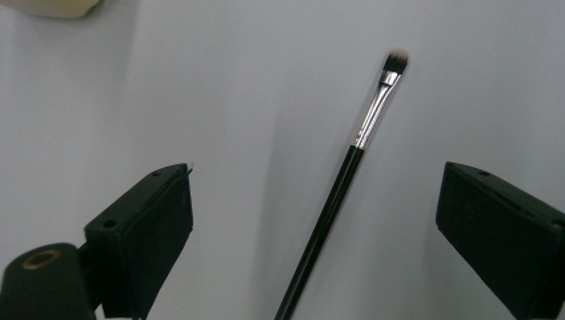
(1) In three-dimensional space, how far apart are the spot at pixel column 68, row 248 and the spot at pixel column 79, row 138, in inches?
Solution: 6.0
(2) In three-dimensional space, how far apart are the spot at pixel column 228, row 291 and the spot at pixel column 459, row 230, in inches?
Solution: 4.8
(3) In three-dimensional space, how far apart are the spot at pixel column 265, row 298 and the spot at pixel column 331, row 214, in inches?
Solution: 2.3
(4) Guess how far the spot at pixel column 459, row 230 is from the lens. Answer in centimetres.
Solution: 8.9
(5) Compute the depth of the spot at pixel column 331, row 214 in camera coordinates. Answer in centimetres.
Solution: 14.6
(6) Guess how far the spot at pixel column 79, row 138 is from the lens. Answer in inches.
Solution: 7.2
